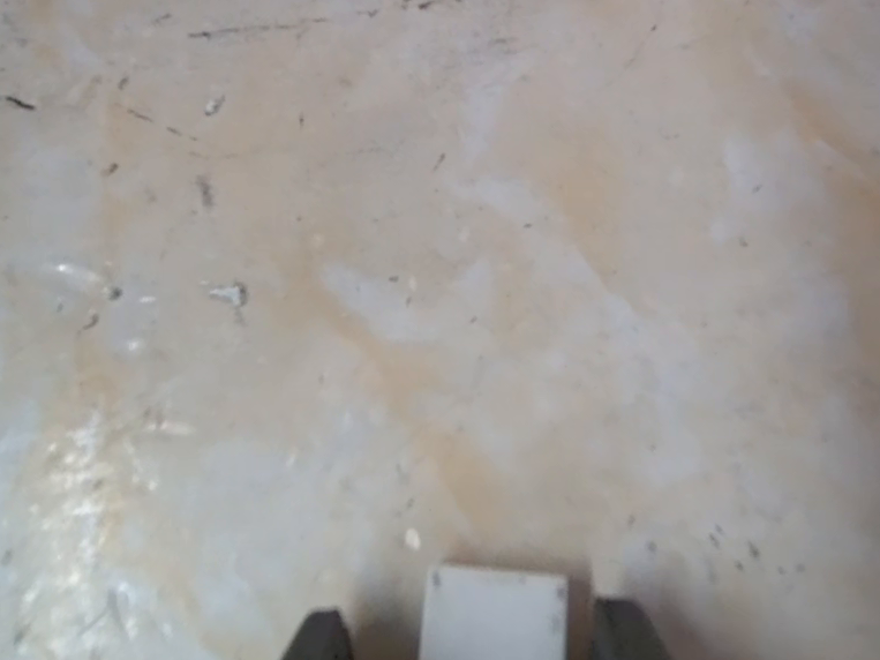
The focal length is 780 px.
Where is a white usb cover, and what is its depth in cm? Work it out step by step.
Position in the image: (493, 649)
Opposite edges: (419, 642), (568, 654)
Apparent size = √((568 − 419)² + (654 − 642)²) = 149 px
Actual size ≈ 1.9 cm
Distance = focal length × actual size ÷ apparent size = 780 × 1.9 ÷ 149 = 9.9 cm
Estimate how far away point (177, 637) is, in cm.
10.1
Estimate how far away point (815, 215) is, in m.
0.119
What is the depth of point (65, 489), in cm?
10.8
